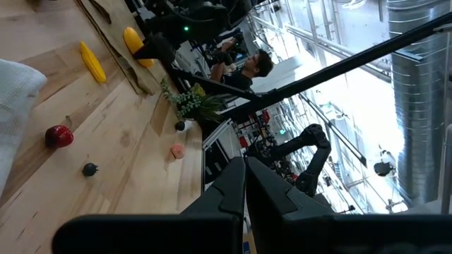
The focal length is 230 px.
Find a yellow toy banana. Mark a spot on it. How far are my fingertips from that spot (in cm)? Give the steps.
Where the fingertips would meet: at (248, 169), depth ≈ 11.0 cm
Yellow toy banana: at (92, 62), depth ≈ 34.5 cm
Forward = object depth - fingertip depth = 34.5 - 11.0 = 23.5 cm
Right of the fingertips ≈ -21.5 cm
Down from the fingertips ≈ -12.0 cm
Distance = sqrt(forward^2 + right^2 + down^2) = sqrt(23.5^2 + (-21.5)^2 + (-12.0)^2) = 34.0 cm
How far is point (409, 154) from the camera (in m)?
2.792
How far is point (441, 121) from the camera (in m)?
2.450
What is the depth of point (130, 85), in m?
0.452
